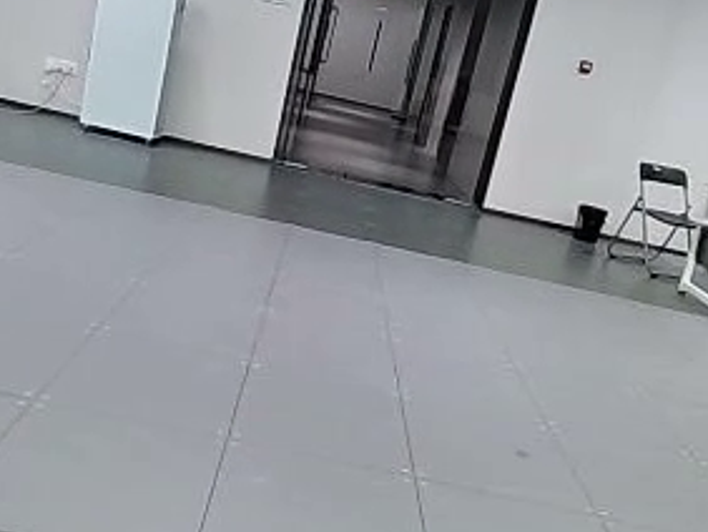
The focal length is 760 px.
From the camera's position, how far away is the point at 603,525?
181.2 centimetres

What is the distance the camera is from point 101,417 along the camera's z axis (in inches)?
70.25

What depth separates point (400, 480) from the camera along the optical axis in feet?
5.94

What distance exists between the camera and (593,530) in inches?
70.08

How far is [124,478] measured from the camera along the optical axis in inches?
62.93

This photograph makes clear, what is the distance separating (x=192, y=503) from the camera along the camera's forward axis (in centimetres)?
156.6

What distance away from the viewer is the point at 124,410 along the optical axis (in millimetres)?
1843

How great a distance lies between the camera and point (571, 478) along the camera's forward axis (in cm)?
200.0
